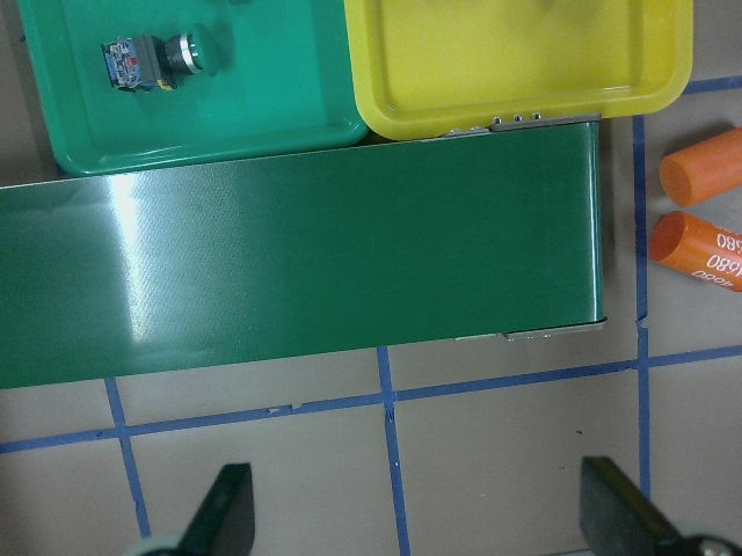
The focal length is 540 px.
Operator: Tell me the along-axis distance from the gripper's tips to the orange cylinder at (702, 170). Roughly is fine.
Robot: Approximately 11in
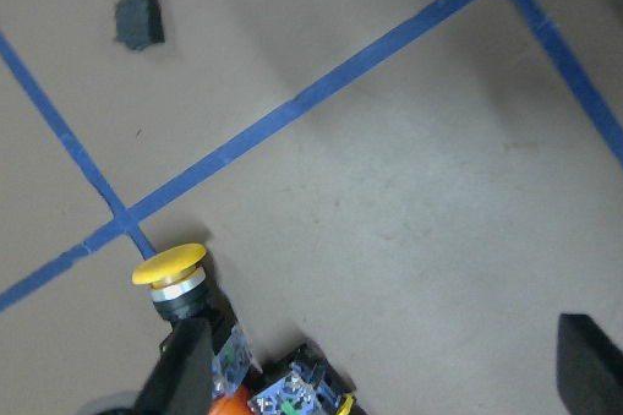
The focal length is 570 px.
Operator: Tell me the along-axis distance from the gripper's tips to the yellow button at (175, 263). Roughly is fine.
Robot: Approximately 5in
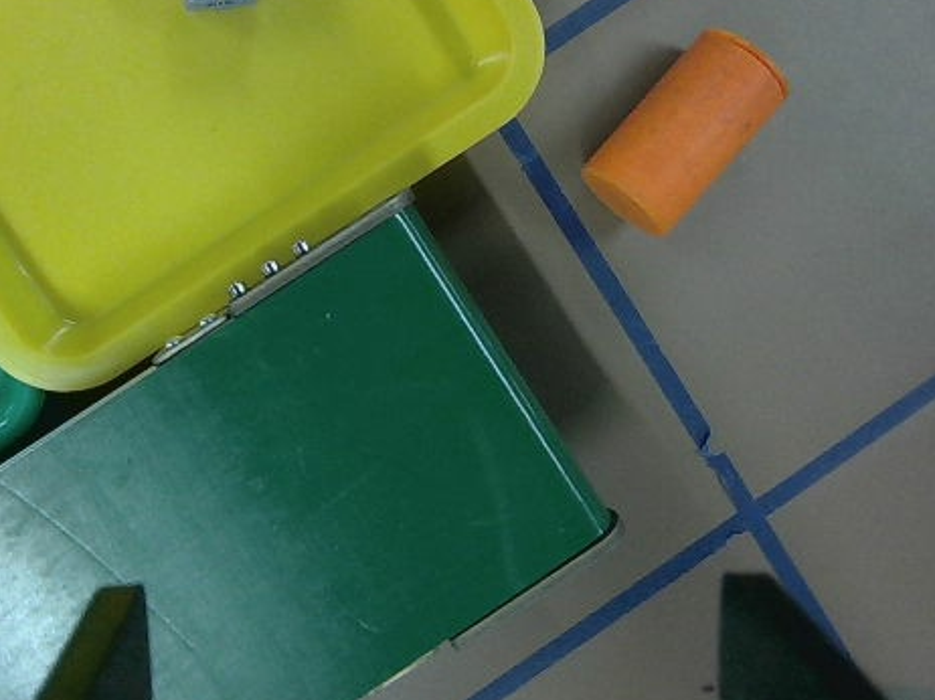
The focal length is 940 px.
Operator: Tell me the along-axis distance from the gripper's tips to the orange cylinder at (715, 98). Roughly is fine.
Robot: Approximately 9in
